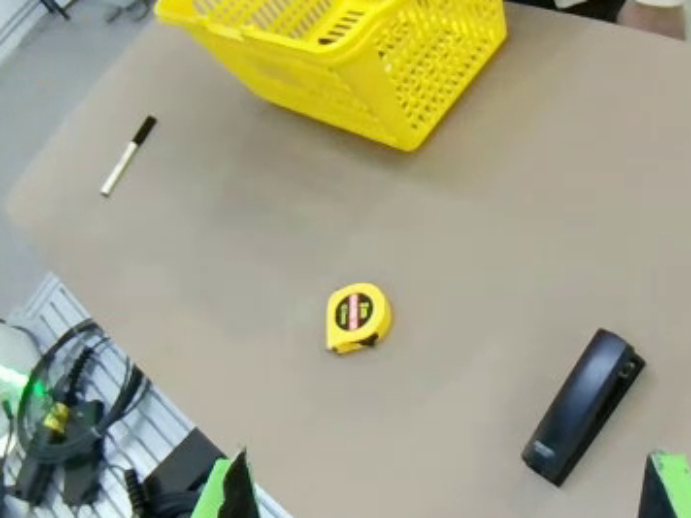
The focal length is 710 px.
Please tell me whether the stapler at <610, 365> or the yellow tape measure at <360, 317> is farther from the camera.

the yellow tape measure

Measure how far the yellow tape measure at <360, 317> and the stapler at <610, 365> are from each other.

24 centimetres

